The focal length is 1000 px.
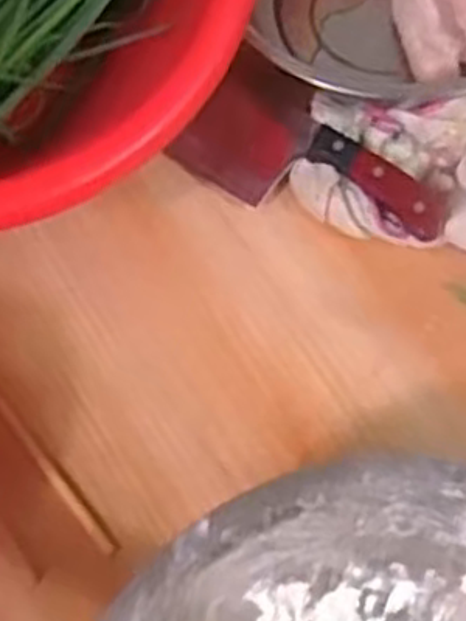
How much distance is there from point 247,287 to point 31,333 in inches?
5.88

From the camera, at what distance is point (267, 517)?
523 mm

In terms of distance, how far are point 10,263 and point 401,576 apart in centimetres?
32.5

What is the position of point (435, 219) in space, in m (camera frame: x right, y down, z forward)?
(0.138, -0.062, 0.678)

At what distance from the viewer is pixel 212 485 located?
636 mm

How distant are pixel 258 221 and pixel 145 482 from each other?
20.0cm

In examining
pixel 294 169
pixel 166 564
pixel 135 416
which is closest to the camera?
pixel 166 564

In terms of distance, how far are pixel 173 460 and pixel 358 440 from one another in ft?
0.395

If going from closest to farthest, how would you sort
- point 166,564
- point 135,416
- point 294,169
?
1. point 166,564
2. point 135,416
3. point 294,169

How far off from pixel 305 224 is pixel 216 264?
0.230 ft

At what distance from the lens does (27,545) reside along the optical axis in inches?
24.26

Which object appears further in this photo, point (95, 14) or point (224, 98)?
point (224, 98)

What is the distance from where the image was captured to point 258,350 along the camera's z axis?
0.673 metres

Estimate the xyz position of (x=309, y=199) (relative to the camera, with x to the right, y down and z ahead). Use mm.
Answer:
(54, -79, 704)

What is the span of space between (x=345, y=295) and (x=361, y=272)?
21 mm

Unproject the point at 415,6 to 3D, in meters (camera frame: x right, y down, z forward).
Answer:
(0.141, -0.235, 0.759)

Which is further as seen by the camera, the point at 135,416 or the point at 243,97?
the point at 243,97

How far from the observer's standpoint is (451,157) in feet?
2.317

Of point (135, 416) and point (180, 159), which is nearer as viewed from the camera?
point (135, 416)

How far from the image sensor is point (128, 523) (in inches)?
24.49

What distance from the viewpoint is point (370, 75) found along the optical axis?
0.762m

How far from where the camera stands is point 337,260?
70.2 centimetres

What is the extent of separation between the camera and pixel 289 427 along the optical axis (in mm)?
653
